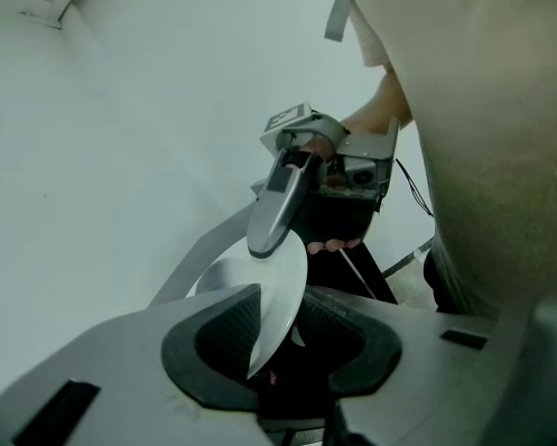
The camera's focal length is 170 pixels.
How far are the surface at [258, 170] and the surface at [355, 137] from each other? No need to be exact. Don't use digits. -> Five hundred sixty-seven millimetres
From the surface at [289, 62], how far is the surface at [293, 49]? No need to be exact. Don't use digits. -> Fifty-six millimetres
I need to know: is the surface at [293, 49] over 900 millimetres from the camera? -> Nope
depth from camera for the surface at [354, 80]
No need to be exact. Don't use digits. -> Four hundred ninety-two millimetres
